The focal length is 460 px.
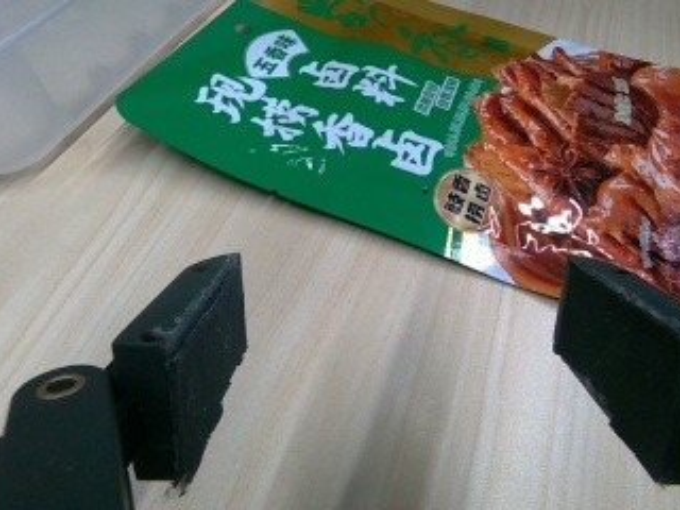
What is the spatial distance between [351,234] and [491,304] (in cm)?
5.7

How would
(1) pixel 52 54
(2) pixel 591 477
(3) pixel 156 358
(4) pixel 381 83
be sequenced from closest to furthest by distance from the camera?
(3) pixel 156 358 → (2) pixel 591 477 → (1) pixel 52 54 → (4) pixel 381 83

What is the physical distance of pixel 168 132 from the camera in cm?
17.5

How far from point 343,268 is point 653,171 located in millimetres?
140

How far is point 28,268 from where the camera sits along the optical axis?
0.521 ft

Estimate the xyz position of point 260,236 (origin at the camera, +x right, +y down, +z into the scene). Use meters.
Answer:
(-0.029, -0.007, 0.171)

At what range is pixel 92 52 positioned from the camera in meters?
0.18

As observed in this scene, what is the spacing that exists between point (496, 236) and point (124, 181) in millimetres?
143

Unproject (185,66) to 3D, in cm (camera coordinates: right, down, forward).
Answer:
(-6.5, -7.9, 19.7)

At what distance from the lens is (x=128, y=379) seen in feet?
0.22

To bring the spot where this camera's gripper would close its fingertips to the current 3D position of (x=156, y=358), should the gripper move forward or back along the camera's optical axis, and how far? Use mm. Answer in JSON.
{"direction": "back", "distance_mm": 48}

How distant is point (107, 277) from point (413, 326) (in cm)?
10.5

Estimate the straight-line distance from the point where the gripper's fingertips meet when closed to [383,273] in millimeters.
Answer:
54

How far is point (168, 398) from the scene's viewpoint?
0.07 m

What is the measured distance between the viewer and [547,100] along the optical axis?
20.4 cm

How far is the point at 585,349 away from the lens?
8.8 cm

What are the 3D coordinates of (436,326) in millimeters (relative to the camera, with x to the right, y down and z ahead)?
(33, 24, 157)

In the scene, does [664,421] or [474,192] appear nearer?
[664,421]

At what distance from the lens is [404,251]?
172 millimetres

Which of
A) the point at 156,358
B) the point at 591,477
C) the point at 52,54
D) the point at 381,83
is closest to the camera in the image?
the point at 156,358

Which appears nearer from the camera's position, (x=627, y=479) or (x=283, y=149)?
(x=627, y=479)

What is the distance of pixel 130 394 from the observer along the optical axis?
6.6 cm

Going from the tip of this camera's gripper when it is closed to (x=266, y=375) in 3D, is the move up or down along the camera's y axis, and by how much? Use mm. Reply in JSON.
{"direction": "down", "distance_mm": 30}

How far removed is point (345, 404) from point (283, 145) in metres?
0.10

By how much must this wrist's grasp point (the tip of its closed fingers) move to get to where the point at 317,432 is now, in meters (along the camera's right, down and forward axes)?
(-0.021, 0.045, 0.024)

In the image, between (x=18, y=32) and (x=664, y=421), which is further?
(x=18, y=32)

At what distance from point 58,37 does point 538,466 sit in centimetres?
20.8
